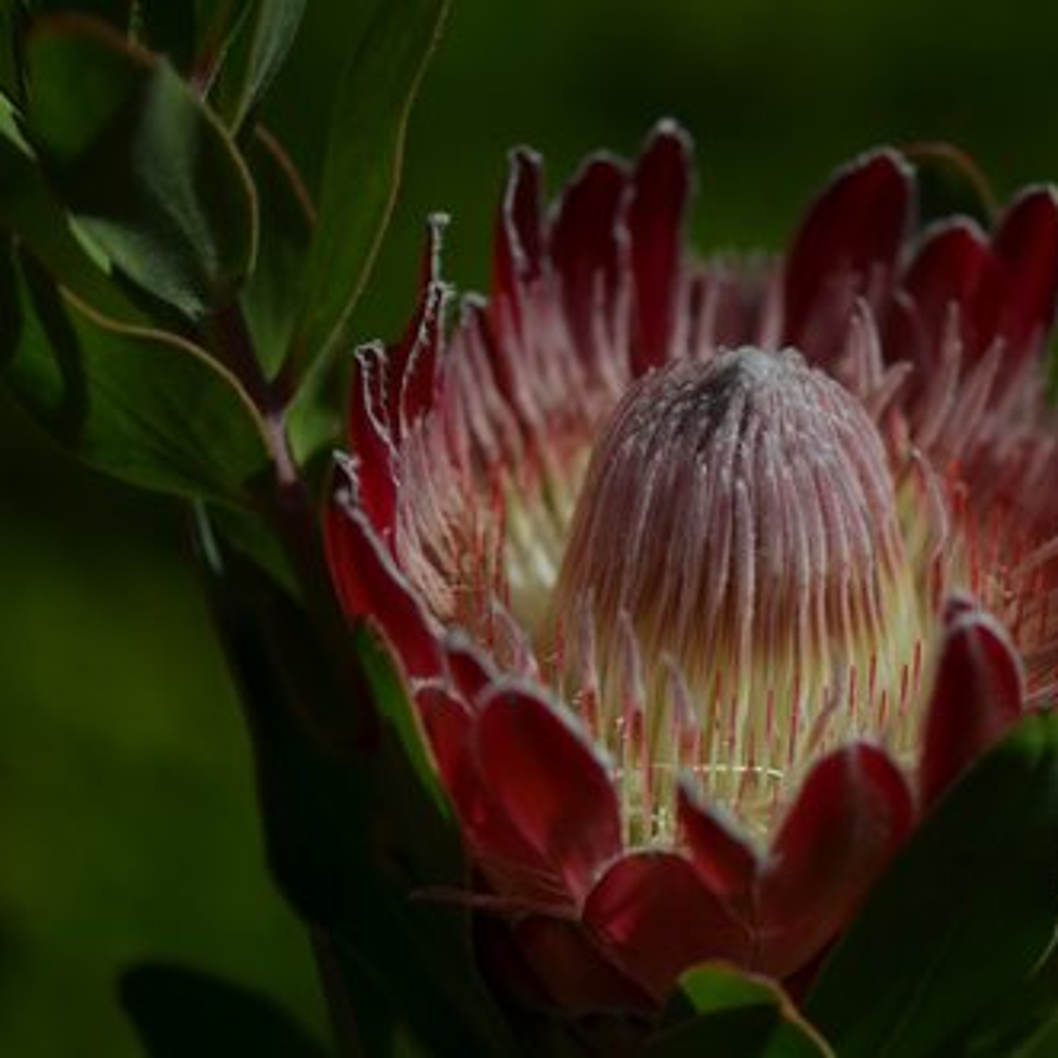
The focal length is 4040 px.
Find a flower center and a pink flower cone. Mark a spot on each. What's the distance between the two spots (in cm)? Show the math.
Flower center: pixel (733, 586), depth ≈ 51.3 cm
Pink flower cone: pixel (759, 554), depth ≈ 51.4 cm
Difference across the image ≈ 0.5 cm
Depth difference = 51.4 - 51.3 = 0.1 cm
Total distance = sqrt(difference across the image^2 + depth difference^2) = sqrt(0.5^2 + 0.1^2) = 0.5 cm
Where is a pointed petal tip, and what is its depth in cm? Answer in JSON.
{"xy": [966, 698], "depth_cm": 43.9}
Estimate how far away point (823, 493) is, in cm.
51.1
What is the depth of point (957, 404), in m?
0.547
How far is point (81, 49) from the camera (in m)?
0.434
